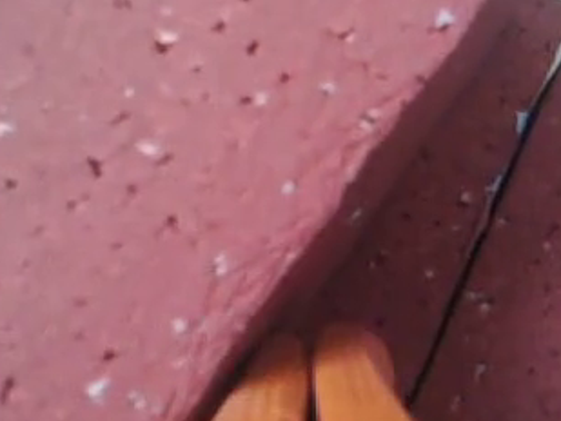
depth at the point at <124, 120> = 4.4 inches
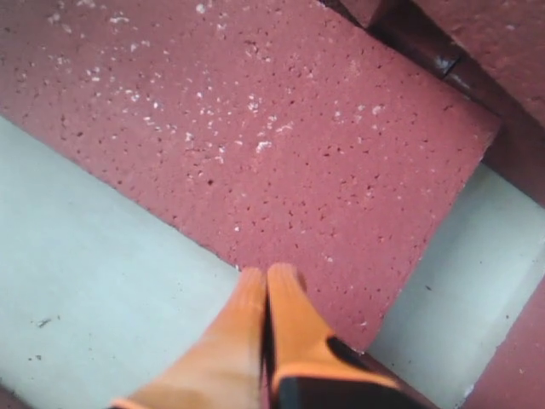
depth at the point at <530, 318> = 8.4 inches
